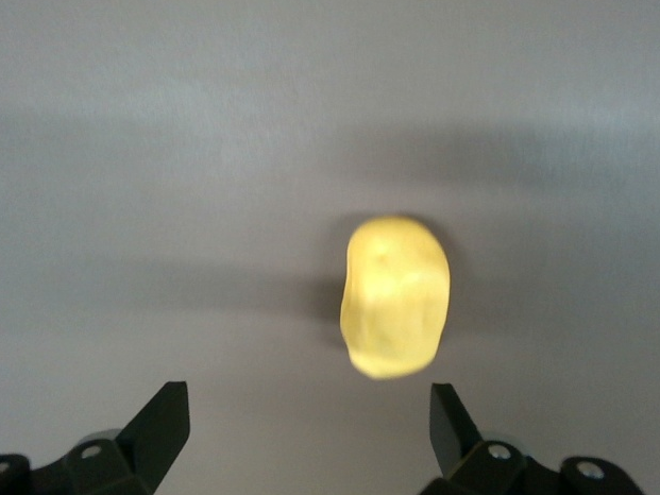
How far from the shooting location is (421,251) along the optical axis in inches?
8.24

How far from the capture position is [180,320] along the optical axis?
274 millimetres

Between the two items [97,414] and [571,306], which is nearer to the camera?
[571,306]

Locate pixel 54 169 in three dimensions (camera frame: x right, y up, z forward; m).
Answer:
(-0.171, 0.048, 0.257)

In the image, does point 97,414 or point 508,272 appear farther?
point 97,414

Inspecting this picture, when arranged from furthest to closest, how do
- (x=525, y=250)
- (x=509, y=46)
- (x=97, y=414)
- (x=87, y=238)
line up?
(x=97, y=414) → (x=87, y=238) → (x=525, y=250) → (x=509, y=46)

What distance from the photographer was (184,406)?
148 millimetres

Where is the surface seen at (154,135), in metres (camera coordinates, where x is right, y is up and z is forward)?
(-0.104, 0.066, 0.245)

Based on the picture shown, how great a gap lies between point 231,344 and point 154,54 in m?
0.18

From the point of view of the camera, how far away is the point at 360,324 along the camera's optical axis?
0.21m

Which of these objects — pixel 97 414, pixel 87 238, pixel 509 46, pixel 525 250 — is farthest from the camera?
pixel 97 414

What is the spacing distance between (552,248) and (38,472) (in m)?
0.25

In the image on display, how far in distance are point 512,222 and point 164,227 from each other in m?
0.21

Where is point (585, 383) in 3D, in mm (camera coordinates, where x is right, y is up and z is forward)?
(163, -87, 258)

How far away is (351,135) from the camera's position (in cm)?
23.4

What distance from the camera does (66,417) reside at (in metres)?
0.30

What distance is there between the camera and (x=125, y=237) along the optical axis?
26.3 cm

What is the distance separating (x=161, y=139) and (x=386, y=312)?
165 mm

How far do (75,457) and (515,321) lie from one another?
0.765 ft

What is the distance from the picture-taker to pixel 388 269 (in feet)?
0.67

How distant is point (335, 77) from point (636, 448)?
0.30 meters

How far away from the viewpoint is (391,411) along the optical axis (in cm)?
27.6

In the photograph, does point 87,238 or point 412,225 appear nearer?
point 412,225
